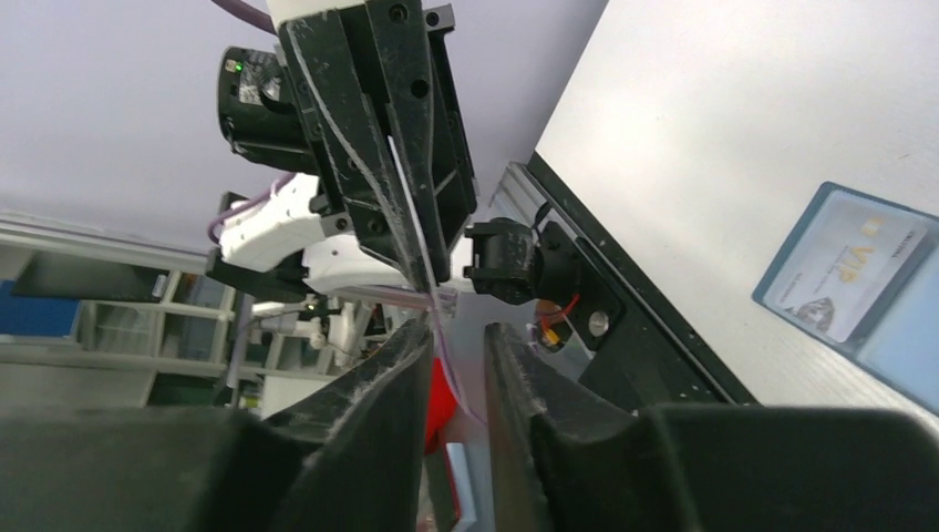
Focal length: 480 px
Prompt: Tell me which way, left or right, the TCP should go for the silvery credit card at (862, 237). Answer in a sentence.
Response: Compared with the jaws, the silvery credit card at (862, 237) is off to the right.

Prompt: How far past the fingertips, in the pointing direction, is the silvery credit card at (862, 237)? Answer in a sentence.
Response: The approach-axis offset between the TCP and the silvery credit card at (862, 237) is 13 centimetres.

